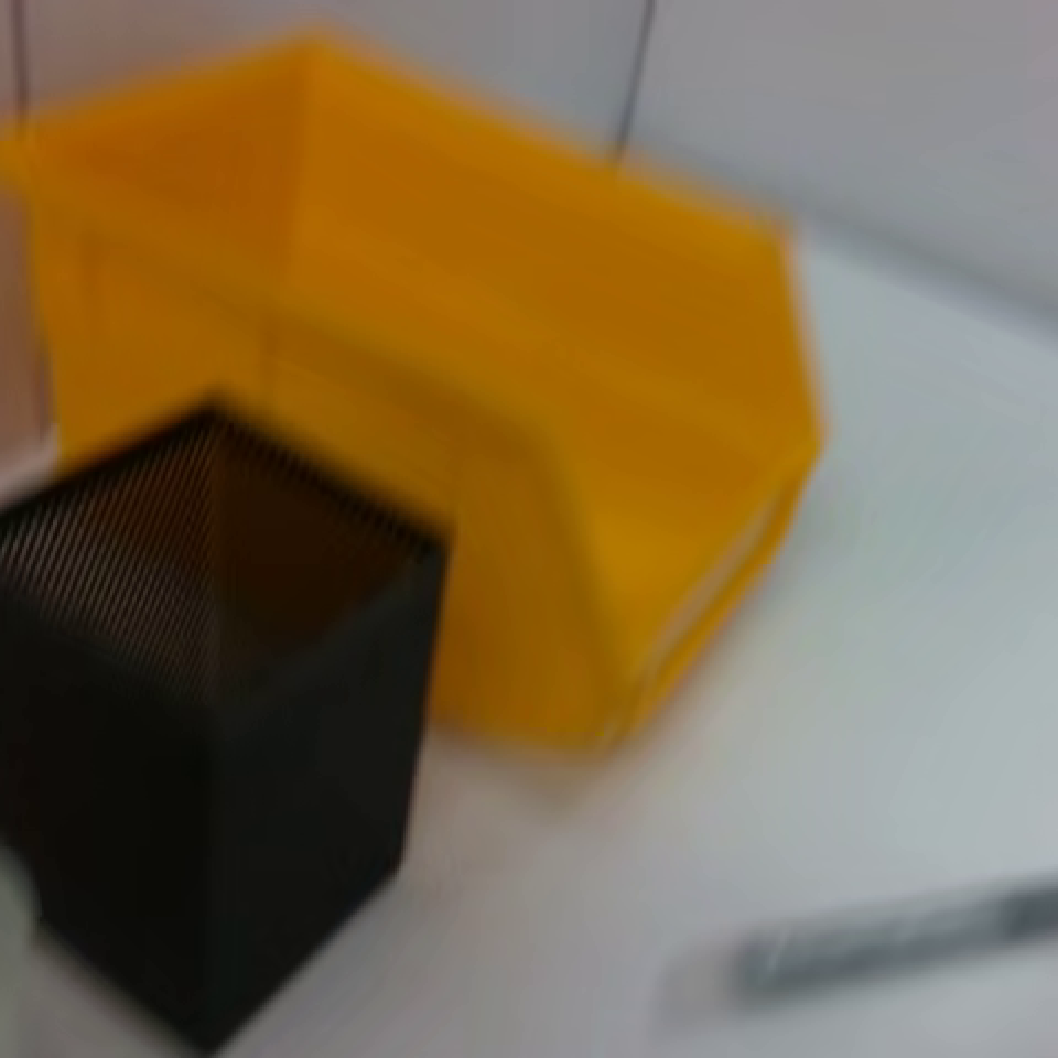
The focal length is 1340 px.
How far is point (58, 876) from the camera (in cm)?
30.4
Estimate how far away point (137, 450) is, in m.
0.315
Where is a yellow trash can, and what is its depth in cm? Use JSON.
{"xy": [519, 331], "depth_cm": 48.7}
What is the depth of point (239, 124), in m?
0.462
